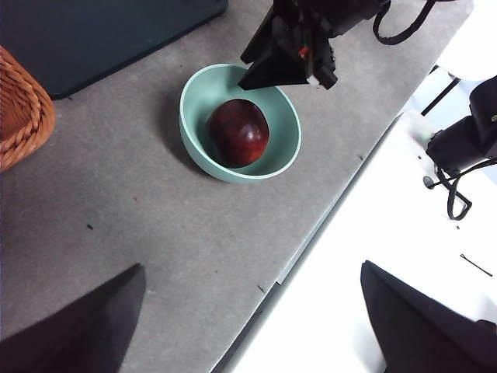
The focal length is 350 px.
Which way is the dark flat board at x=102, y=32 from the fingertips, left or right, and how far?
Answer:
It comes to 6.1 inches left.
Nearer to the end effector: the wicker basket at x=19, y=109 or the teal bowl at x=211, y=81?
Answer:
Closer one's the wicker basket.
Where is the plum at x=238, y=132 left-right relative to the gripper fingers, and how far?
Answer:
Maybe 0.6 inches left.
How far should the fingers shift up or down, in the wrist frame, to be in line with the dark flat board at x=102, y=32?
Answer:
Roughly 3.6 inches up.
